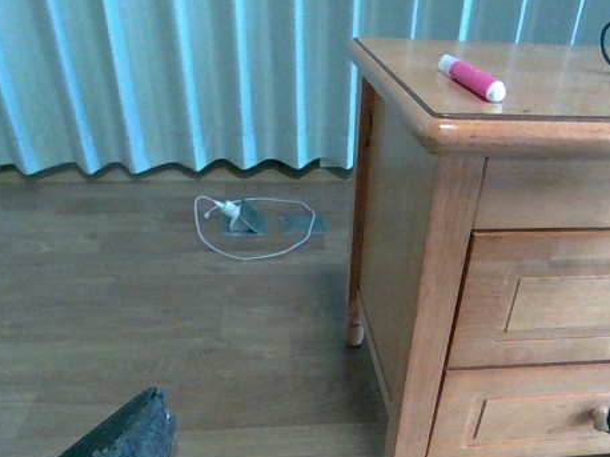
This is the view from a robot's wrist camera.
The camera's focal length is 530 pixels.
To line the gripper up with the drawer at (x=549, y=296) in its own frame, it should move 19.1 cm right and 16.7 cm down.
